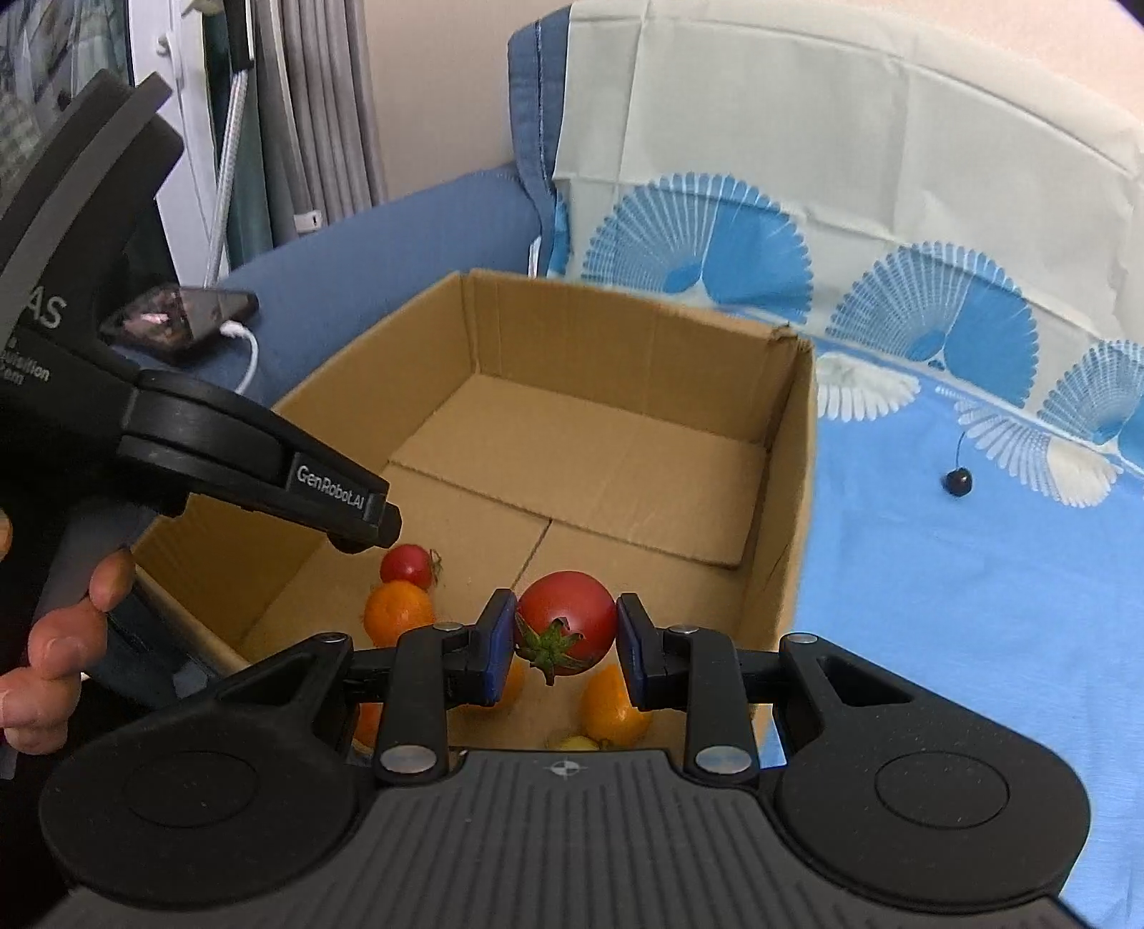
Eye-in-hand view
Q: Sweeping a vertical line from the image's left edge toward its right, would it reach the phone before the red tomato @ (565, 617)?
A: yes
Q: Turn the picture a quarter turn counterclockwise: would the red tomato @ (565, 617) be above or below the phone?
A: above
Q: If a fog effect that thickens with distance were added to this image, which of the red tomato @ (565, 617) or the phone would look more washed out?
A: the phone
